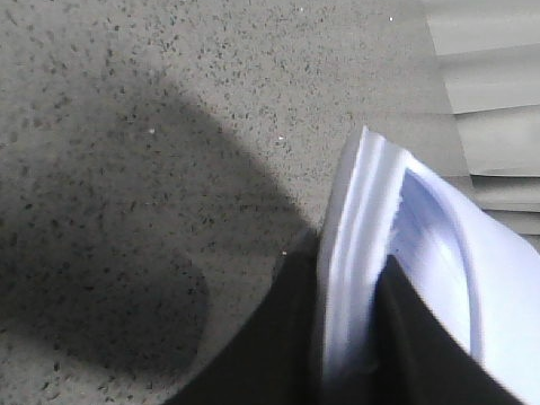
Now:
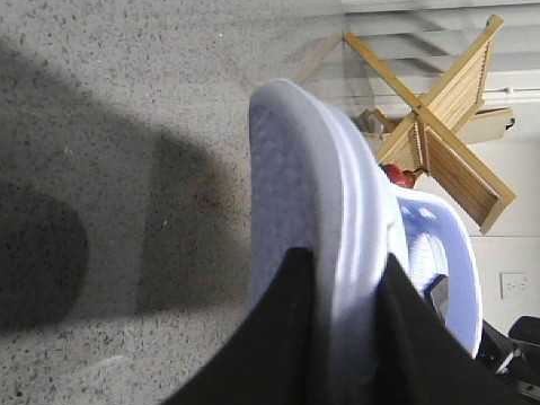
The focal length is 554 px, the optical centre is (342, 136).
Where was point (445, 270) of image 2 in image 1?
out of view
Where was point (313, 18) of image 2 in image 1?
hidden
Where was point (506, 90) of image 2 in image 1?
out of view
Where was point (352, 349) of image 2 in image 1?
moved
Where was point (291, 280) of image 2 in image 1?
on the gripper
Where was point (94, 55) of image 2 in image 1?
hidden
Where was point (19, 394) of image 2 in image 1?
out of view
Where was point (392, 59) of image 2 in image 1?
hidden
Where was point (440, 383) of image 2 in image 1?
on the gripper
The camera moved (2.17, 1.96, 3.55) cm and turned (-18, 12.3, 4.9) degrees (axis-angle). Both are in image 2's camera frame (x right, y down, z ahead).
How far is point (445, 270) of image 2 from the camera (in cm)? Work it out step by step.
Match in image 1: out of view, so can't triangulate
Depth by eye ~ 31.7 cm
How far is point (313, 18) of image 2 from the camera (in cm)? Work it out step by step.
Match in image 1: hidden, so can't triangulate
Depth by eye ~ 74.3 cm
